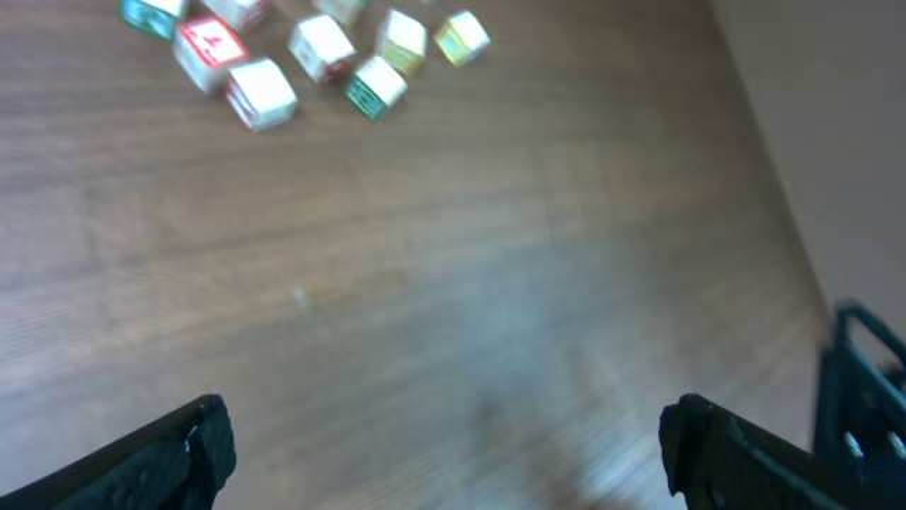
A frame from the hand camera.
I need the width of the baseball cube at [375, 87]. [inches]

I'd put it at 1.6 in.

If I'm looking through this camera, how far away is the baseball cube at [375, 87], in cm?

Roughly 34.9 cm.

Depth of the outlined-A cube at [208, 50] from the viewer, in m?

Estimated at 0.289 m.

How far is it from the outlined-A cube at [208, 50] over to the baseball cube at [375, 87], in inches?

Just about 4.5 in.

